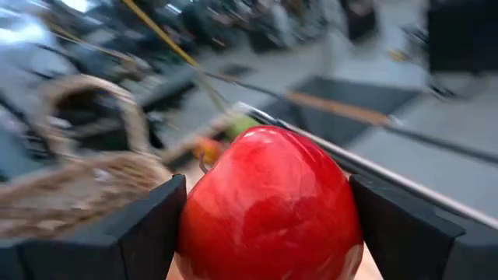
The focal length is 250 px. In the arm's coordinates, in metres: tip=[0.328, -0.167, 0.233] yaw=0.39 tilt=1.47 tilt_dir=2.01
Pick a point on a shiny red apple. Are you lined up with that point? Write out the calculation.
Shiny red apple: at (268, 203)
Where the gripper would land if lowered straight down: (271, 184)
Error right in the picture ≈ 0.002 m
Error up in the picture ≈ -0.028 m
Picture right, in the arm's axes = (cos(yaw), sin(yaw)) = (cos(0.39), sin(0.39)) = (0.925, 0.380)
Picture up, in the arm's axes = (-sin(yaw), cos(yaw)) = (-0.380, 0.925)
Move = error right × picture right + error up × picture up = 0.002 × (0.925, 0.380) + (-0.028) × (-0.380, 0.925) = (0.012, -0.025) m
New position = tip + move = (0.328, -0.167) + (0.012, -0.025) = (0.340, -0.192) m
Length of the move = √(0.012² + (-0.025)²) = 0.028 m
Lined up (within 0.02 m)? 0.028 ≥ 0.02, so no
